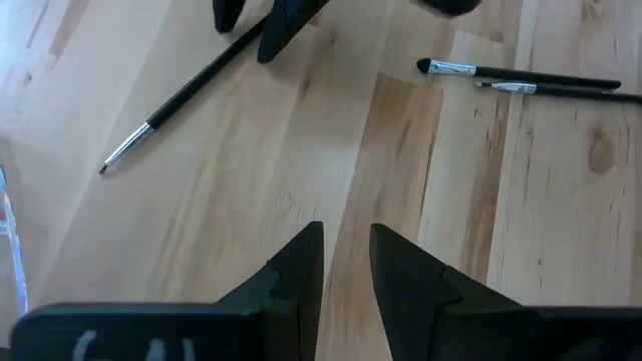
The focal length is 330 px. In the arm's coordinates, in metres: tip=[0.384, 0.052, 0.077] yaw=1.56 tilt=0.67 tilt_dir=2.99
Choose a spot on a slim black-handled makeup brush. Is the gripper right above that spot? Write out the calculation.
Slim black-handled makeup brush: pixel (431, 66)
Where the gripper would land: (330, 258)
Offset right in the image ≈ 0.065 m
Offset up in the image ≈ 0.118 m
Image right, in the arm's axes = (cos(yaw), sin(yaw)) = (cos(1.56), sin(1.56)) = (0.011, 1.000)
Image up, in the arm's axes = (-sin(yaw), cos(yaw)) = (-1.000, 0.011)
Move = offset right × image right + offset up × image up = 0.065 × (0.011, 1.000) + 0.118 × (-1.000, 0.011) = (-0.117, 0.066) m
Target = tip + move = (0.384, 0.052) + (-0.117, 0.066) = (0.267, 0.118) m
Distance to move = √((-0.117)² + 0.066²) = 0.134 m
Lined up (within 0.02 m)? 0.134 ≥ 0.02, so no
